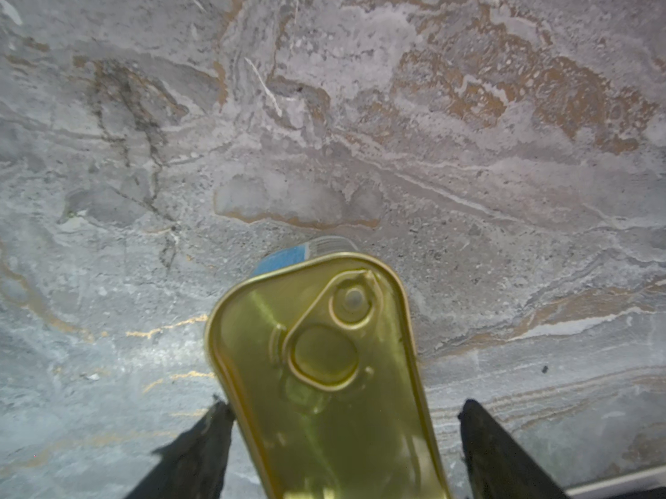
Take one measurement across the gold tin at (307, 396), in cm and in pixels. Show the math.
True size ≈ 5.3 cm
Edge pixels: (236, 413), (418, 371)
Apparent size = √((418 - 236)² + (413 - 371)²) = 187 px
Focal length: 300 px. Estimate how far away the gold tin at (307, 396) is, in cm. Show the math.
Distance = focal length · true size / apparent size = 300 · 5.3 / 187 = 8.5 cm
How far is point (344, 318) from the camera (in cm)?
8.3
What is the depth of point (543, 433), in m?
0.157
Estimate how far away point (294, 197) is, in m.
0.125
